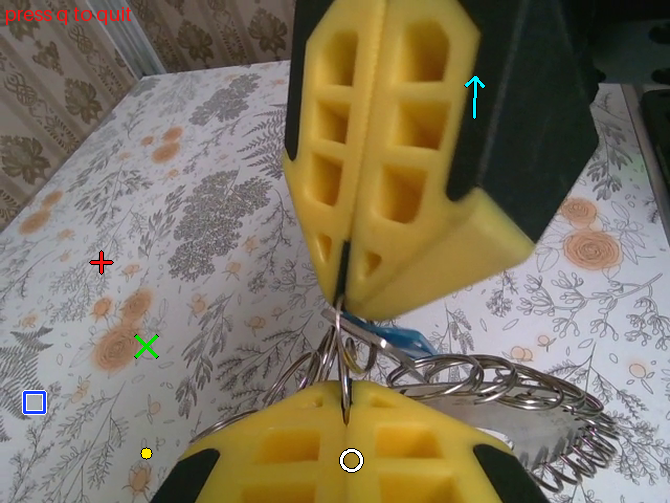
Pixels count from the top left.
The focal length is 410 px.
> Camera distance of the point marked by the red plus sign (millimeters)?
430 millimetres
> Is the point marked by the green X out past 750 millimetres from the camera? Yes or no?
no
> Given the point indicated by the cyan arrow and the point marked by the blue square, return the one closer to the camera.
the point indicated by the cyan arrow
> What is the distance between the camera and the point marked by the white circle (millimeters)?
61 millimetres
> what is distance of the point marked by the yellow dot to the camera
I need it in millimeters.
290 millimetres
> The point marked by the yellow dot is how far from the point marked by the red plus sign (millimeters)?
225 millimetres
